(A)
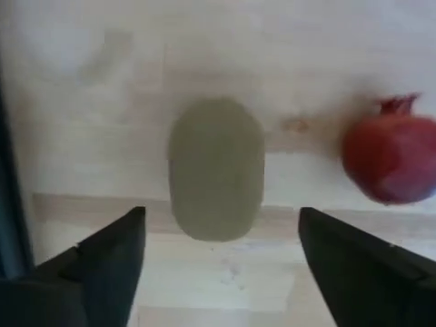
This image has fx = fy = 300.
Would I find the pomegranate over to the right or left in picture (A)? right
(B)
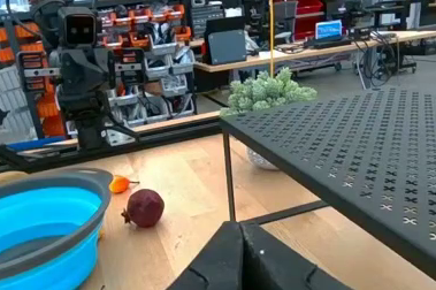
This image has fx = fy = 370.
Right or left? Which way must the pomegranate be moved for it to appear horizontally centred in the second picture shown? right
